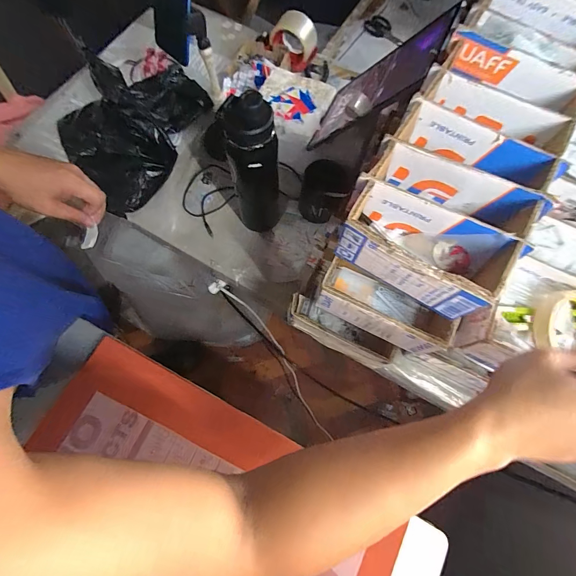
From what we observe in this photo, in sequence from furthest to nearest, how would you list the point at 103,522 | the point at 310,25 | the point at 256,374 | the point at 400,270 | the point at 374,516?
the point at 256,374, the point at 310,25, the point at 400,270, the point at 374,516, the point at 103,522

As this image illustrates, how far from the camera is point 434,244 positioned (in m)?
0.353

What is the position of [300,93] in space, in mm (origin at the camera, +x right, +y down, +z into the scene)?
(24, -372, 619)

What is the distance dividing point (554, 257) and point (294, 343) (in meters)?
1.073

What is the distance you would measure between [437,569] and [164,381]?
1.338 ft

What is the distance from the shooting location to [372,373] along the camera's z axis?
127.9cm

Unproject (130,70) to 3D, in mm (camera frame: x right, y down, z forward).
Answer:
(-390, -538, 800)

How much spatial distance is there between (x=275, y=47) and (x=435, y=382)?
79.9cm

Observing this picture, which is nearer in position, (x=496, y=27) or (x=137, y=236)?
(x=496, y=27)

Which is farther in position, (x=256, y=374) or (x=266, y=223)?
(x=256, y=374)

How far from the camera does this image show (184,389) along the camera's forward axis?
437 mm

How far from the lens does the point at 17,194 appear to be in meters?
0.400

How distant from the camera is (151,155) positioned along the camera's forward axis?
0.674 m

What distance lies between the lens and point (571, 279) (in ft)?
1.300

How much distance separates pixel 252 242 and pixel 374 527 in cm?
50.3

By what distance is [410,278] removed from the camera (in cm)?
31.7

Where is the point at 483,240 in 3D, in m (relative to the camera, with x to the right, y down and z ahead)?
(0.193, -0.047, 0.319)

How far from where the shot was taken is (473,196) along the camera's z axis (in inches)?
13.89

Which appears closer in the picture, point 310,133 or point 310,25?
point 310,133

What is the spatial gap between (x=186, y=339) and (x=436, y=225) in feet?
3.422

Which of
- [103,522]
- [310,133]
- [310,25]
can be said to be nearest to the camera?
[103,522]

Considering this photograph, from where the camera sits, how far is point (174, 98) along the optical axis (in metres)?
0.732

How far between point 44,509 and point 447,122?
1.537 feet
